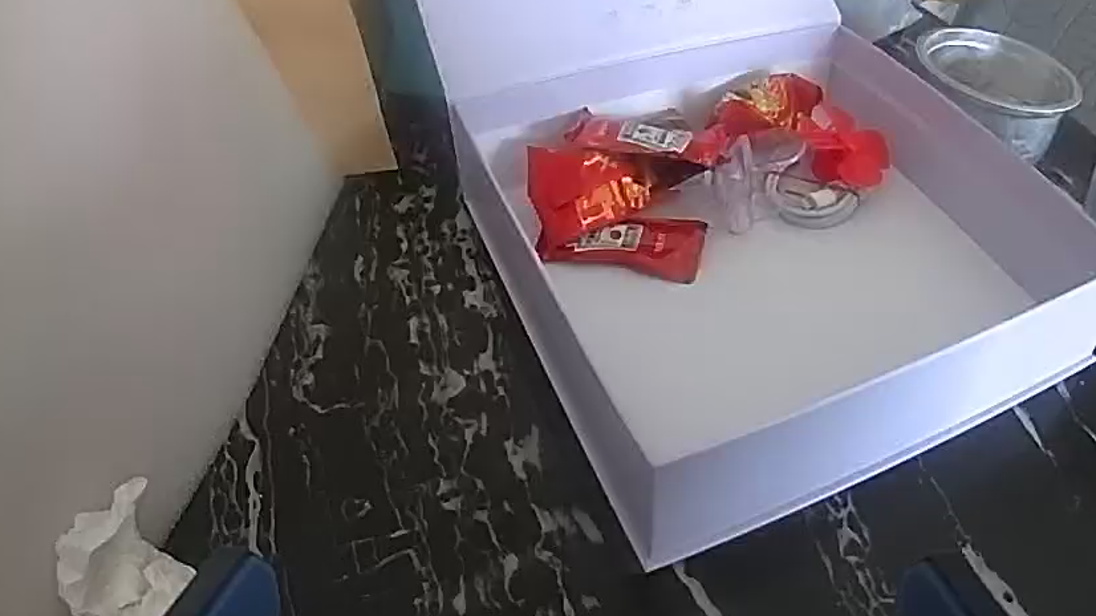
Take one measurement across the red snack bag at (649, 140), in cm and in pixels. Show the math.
True size ≈ 7.6 cm
Opposite edges: (568, 127), (725, 152)
Size in the image = √((725 − 568)² + (152 − 127)²) = 159 px
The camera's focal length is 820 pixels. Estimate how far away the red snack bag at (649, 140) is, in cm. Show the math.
Distance from the camera = focal length × true size ÷ size in the image = 820 × 7.6 ÷ 159 = 39.2 cm
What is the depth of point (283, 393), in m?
0.330
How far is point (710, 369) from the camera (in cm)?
32.7
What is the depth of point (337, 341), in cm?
35.0
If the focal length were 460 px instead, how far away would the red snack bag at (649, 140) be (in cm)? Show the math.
Distance from the camera = focal length × true size ÷ size in the image = 460 × 7.6 ÷ 159 = 22.0 cm
